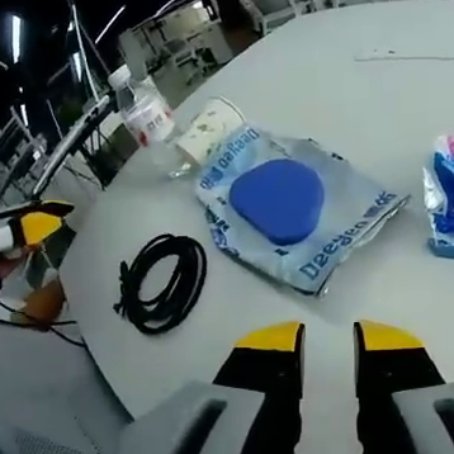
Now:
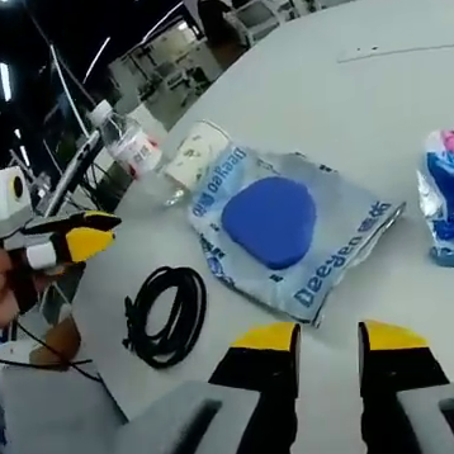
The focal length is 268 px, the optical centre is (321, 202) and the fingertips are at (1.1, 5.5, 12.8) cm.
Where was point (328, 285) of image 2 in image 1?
[334, 261]
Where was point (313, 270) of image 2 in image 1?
[320, 247]
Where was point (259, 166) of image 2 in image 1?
[271, 148]
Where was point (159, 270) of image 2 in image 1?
[159, 237]
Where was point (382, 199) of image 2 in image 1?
[388, 190]
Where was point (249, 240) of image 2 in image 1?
[255, 215]
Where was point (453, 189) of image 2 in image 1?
out of view
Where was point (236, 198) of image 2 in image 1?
[245, 176]
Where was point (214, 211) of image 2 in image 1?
[223, 185]
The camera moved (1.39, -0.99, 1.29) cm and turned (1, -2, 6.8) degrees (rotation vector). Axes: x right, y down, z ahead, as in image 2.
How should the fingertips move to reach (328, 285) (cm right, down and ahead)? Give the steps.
Same point in image 1: (334, 261)
Lens distortion: small
With the camera's turn undone = (334, 261) rotated by (-1, 2, -6.8) degrees = (351, 264)
Parallax in x = 351 - 328 = 23 px
Pixels from centre = 351 - 321 = 30 px
Depth = (focal length × move right - pixels from centre × move ahead) / parallax = (268 × 1.39 - 30 × 1.29) / 23 = (372.52 - 38.7) / 23 = 333.82 / 23 = 14.5 cm
Right of the camera = (x - centre x) × depth / focal length = (328 - 321) × 14.5 / 268 = 0.4 cm
Down from the camera = (y - centre y) × depth / focal length = (285 - 202) × 14.5 / 268 = 4.5 cm
Offset = (right, down, depth) - fingertips = (0.4, 4.5, 14.5) - (1.1, 5.5, 12.8) = (-0.7, -1.0, 1.7) cm
Between the fingers? no
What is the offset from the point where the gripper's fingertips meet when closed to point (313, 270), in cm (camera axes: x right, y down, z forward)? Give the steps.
Same point in image 1: (320, 247)
Lens distortion: small
With the camera's turn undone = (320, 247) rotated by (-1, 2, -6.8) degrees = (335, 251)
Parallax in x = 335 - 313 = 22 px
Pixels from centre = 335 - 321 = 14 px
Depth = (focal length × move right - pixels from centre × move ahead) / parallax = (268 × 1.39 - 14 × 1.29) / 22 = (372.52 - 18.06) / 22 = 354.46 / 22 = 16.1 cm
Right of the camera = (x - centre x) × depth / focal length = (313 - 321) × 16.1 / 268 = -0.5 cm
Down from the camera = (y - centre y) × depth / focal length = (270 - 202) × 16.1 / 268 = 4.1 cm
Offset = (right, down, depth) - fingertips = (-0.5, 4.1, 16.1) - (1.1, 5.5, 12.8) = (-1.6, -1.4, 3.3) cm
Between the fingers? no
